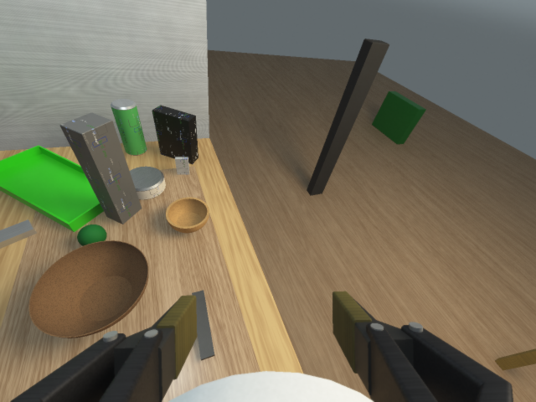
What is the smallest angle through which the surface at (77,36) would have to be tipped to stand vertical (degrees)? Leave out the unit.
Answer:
0
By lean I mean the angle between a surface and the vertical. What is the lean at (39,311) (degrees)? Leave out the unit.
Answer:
22
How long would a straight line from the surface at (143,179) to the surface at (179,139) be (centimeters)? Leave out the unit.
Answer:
14
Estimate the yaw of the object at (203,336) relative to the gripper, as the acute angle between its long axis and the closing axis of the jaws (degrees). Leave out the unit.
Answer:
72
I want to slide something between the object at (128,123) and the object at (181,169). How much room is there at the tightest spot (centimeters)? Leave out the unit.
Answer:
12
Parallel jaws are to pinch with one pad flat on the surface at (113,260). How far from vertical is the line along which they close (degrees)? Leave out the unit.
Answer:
53
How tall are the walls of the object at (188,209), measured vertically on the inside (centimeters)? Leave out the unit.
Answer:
3
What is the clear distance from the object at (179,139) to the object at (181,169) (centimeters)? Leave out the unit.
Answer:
4
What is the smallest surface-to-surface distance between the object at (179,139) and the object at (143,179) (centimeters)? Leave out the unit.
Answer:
9
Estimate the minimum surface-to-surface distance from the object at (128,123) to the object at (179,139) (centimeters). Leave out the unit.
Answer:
4
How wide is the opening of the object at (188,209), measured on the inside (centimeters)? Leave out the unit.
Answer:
8
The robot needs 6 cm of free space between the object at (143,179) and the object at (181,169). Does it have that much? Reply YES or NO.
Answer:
NO
